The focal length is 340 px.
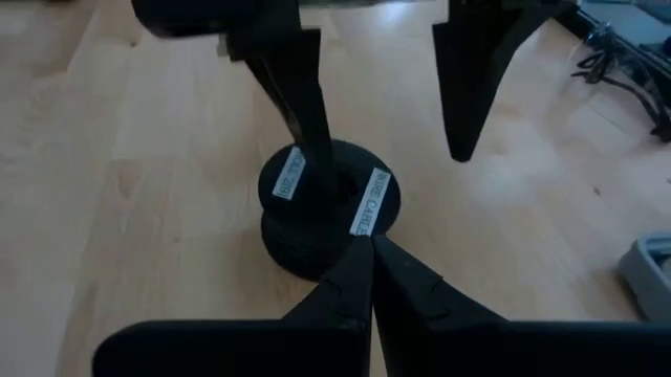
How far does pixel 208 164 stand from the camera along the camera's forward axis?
0.205 meters

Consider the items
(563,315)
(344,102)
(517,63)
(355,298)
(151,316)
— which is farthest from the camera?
(517,63)

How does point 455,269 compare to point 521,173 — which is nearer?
point 455,269

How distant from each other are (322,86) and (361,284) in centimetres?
22.6

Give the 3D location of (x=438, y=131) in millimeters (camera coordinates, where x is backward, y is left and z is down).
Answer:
(-255, -74, -44)

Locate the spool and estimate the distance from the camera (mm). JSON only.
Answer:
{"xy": [326, 204], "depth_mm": 156}

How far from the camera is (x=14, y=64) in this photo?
240mm

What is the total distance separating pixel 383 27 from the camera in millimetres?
353

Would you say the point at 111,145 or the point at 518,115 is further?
the point at 518,115

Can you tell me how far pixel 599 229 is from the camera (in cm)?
21.3

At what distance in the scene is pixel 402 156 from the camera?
23.2 centimetres

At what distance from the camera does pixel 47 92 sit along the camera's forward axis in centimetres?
22.6

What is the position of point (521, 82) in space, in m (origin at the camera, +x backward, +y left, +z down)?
(-0.319, -0.171, -0.102)

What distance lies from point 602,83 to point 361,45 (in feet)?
0.803

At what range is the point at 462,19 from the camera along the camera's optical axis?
0.536 ft

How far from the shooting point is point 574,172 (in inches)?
9.69

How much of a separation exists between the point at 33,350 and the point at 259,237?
0.098m

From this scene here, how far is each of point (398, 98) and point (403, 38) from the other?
4.18 inches
